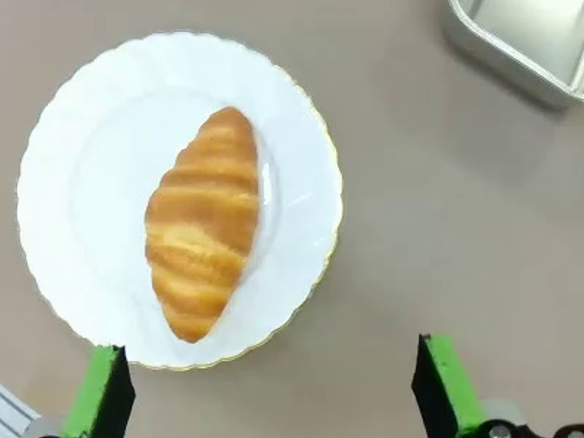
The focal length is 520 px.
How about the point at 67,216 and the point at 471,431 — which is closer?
the point at 471,431

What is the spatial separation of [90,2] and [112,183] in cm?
14.3

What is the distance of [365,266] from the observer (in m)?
0.340

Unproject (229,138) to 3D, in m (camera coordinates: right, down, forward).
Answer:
(-0.038, -0.049, 0.316)

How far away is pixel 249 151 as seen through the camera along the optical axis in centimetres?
32.0

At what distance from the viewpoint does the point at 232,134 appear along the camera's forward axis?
317mm

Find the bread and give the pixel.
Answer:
(202, 222)

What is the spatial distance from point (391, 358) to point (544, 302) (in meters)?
0.114

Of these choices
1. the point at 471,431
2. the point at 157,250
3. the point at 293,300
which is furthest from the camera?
the point at 293,300

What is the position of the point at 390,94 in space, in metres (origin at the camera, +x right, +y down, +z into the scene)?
(0.067, -0.083, 0.341)

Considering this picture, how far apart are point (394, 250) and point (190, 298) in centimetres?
13.5

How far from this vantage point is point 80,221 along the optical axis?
34.3cm

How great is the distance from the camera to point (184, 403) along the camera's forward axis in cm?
34.4

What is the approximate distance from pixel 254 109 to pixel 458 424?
0.877 ft

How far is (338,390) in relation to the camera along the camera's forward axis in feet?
1.112

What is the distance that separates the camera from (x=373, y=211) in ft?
1.116

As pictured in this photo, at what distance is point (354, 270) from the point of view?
0.340 meters

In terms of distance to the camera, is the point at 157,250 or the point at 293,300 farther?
the point at 293,300
